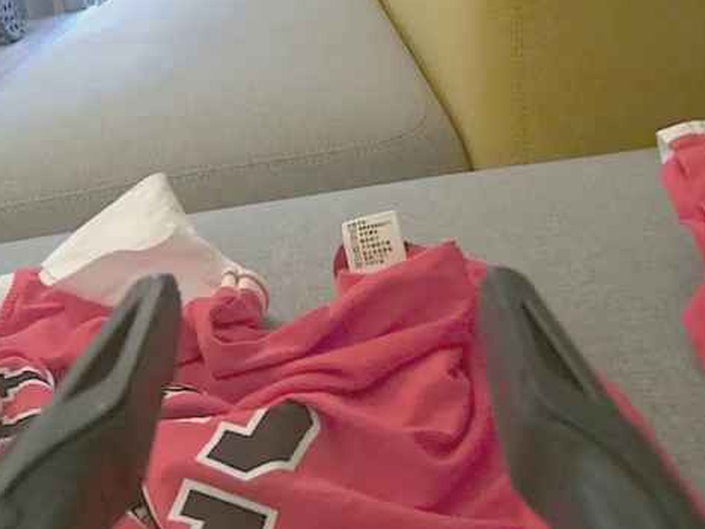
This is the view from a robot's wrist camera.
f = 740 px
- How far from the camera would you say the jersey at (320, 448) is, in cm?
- 22.7 cm
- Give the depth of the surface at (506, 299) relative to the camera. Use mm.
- 99 mm
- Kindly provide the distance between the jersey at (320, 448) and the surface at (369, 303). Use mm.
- 58 mm
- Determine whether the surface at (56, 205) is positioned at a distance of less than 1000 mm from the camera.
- Yep
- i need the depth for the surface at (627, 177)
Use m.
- 0.431 m
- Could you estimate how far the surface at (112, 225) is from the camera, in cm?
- 35.7 cm
